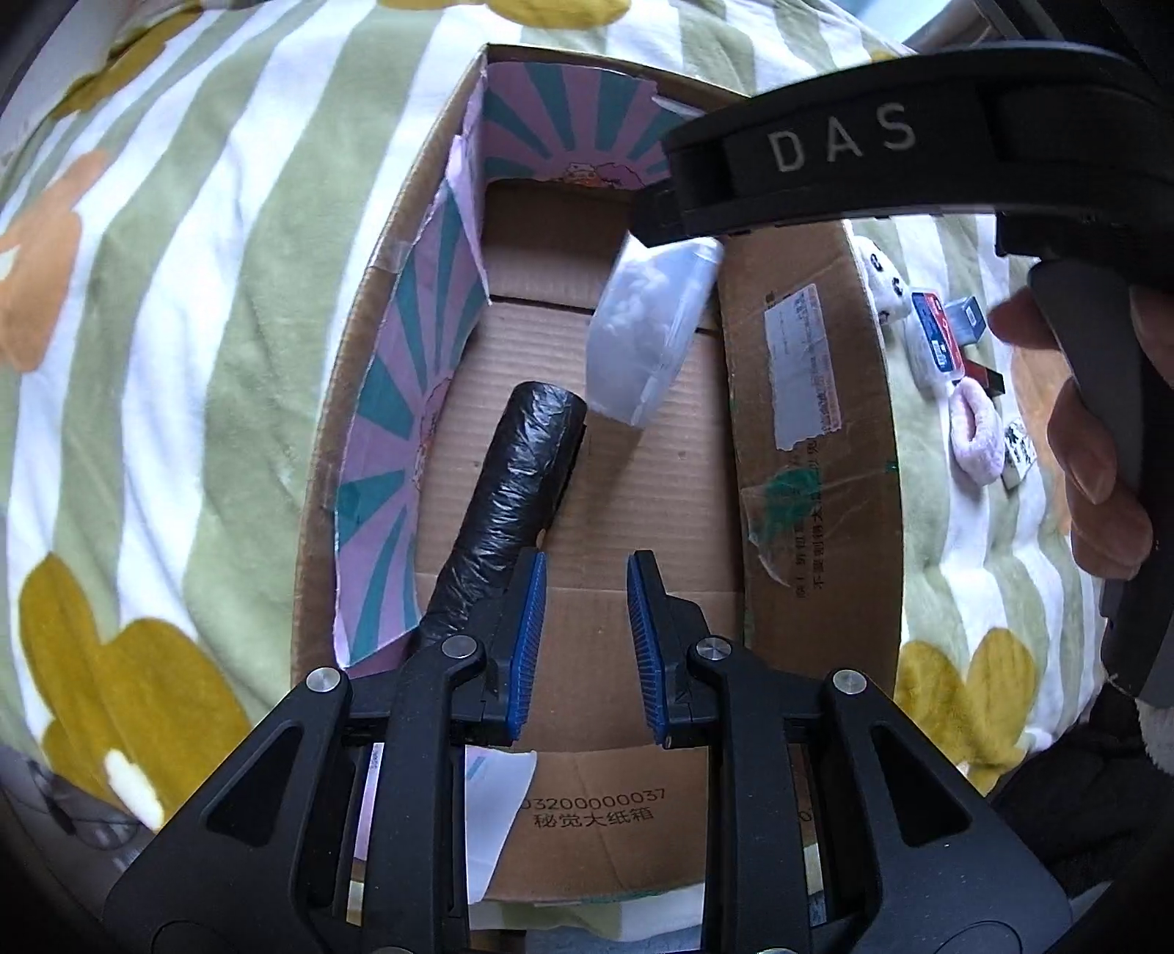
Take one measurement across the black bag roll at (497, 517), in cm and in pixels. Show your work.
Physical span ≈ 3.0 cm
Endpoints: (468, 506), (539, 534)
Apparent span = √((539 - 468)² + (534 - 506)²) = 76 px
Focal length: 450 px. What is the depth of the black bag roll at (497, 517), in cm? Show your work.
Distance from the camera = focal length × physical span / apparent span = 450 × 3.0 / 76 = 17.8 cm
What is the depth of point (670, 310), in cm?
14.2
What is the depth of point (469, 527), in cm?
16.9
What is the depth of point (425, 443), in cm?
17.2
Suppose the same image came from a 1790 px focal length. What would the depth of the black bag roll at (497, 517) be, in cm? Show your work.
Distance from the camera = focal length × physical span / apparent span = 1790 × 3.0 / 76 = 70.7 cm
